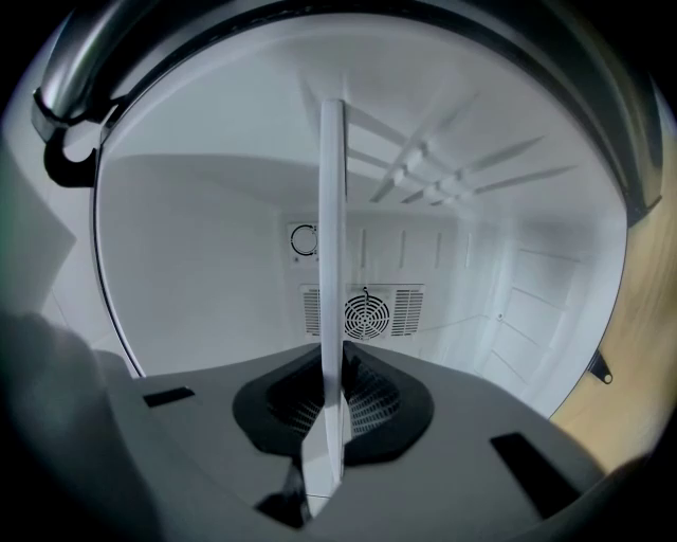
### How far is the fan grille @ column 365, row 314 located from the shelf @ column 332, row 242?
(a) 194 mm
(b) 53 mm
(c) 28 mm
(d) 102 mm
a

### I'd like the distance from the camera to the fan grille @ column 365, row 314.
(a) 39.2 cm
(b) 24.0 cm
b

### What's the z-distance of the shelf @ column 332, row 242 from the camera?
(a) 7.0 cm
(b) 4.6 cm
a

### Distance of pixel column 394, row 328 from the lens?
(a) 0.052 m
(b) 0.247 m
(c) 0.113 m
b

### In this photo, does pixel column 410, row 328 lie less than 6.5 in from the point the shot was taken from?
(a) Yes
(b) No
b

